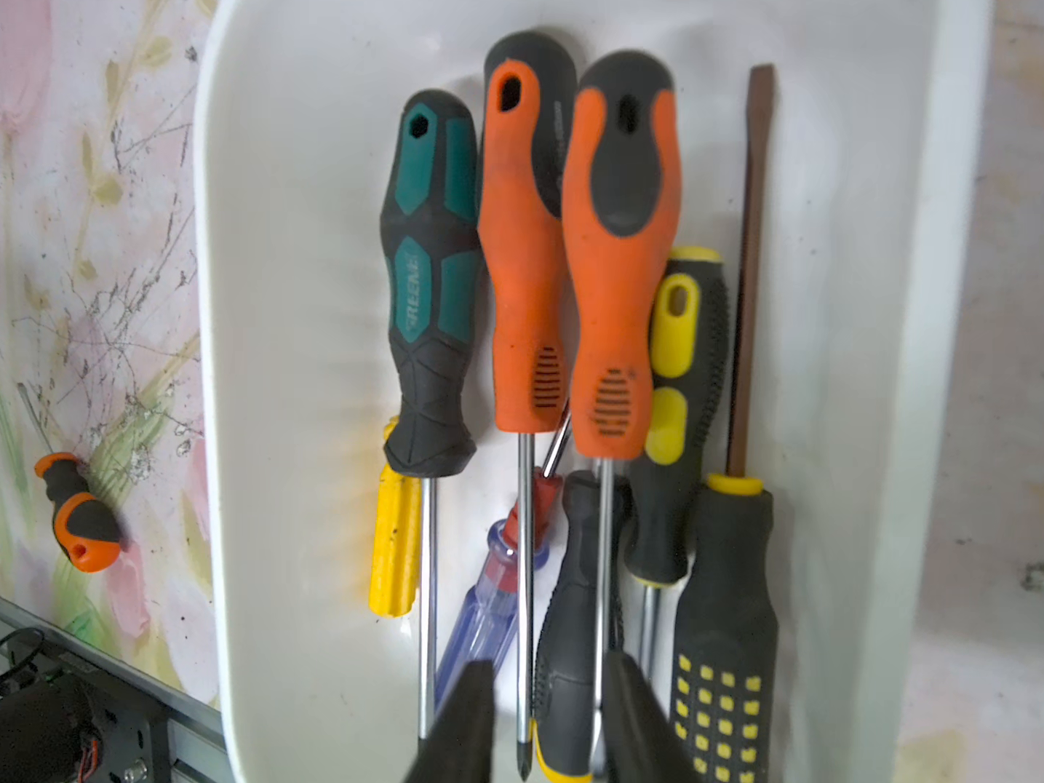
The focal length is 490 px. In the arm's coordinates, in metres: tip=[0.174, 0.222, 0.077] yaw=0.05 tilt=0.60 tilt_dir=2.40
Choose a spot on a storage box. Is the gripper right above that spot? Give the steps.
Storage box: at (304, 205)
Spot straight below the gripper: (621, 587)
Error right in the image ≈ -0.095 m
Error up in the image ≈ 0.105 m
Image right, in the arm's axes = (cos(yaw), sin(yaw)) = (cos(0.05), sin(0.05)) = (0.999, 0.050)
Image up, in the arm's axes = (-sin(yaw), cos(yaw)) = (-0.050, 0.999)
Move = error right * image right + error up * image up = -0.095 * (0.999, 0.050) + 0.105 * (-0.050, 0.999) = (-0.100, 0.100) m
Goal = tip + move = (0.174, 0.222) + (-0.100, 0.100) = (0.074, 0.322) m
Distance to move = sqrt((-0.100)^2 + 0.100^2) = 0.141 m
Lined up (within 0.02 m)? 0.141 >= 0.02, so no
